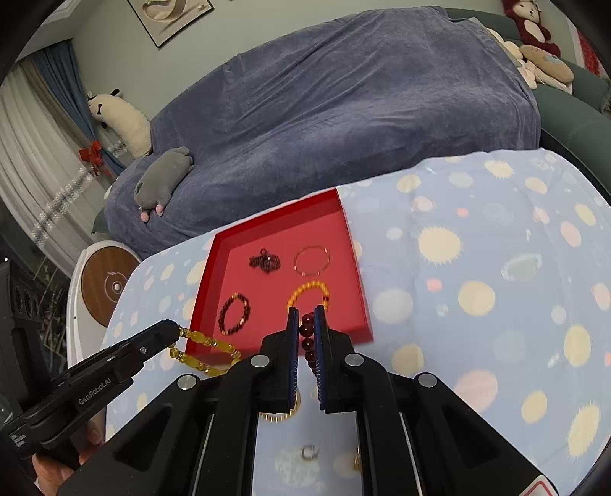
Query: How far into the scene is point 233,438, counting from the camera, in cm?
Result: 4.3 centimeters
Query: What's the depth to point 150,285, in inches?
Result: 20.8 inches
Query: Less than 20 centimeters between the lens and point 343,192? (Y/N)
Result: N
